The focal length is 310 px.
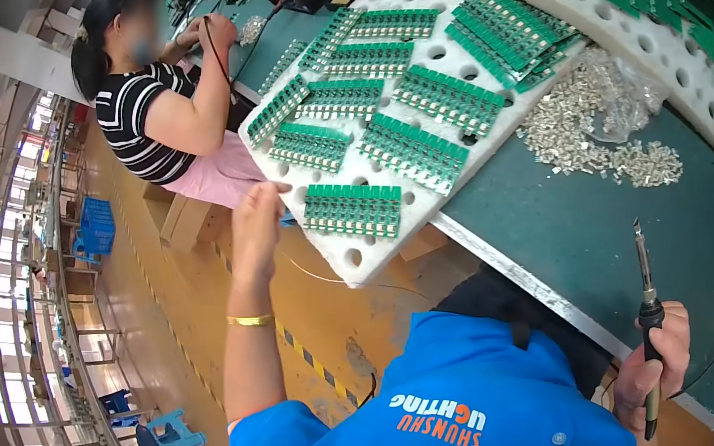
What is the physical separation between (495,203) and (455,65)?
19.6 cm

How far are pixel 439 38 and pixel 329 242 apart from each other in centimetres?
33.3

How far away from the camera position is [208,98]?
0.54m

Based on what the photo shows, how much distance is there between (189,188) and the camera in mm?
840

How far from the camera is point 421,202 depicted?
1.173ft

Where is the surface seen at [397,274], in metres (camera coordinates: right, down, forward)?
(0.154, 0.197, 1.153)

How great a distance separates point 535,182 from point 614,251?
137 millimetres

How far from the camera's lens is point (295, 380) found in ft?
4.58

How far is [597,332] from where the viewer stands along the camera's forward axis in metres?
0.27

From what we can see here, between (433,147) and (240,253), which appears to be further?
(433,147)

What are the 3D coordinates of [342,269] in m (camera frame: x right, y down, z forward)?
(-0.019, 0.060, 0.400)

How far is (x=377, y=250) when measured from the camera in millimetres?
378

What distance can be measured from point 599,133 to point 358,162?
0.32 meters

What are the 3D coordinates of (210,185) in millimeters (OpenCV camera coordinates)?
(-453, -109, 859)

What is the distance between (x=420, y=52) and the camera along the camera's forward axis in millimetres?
384

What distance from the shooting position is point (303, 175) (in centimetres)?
44.1

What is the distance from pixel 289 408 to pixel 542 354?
1.073ft

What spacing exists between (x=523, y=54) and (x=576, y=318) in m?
0.33

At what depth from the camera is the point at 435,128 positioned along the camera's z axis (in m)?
0.36
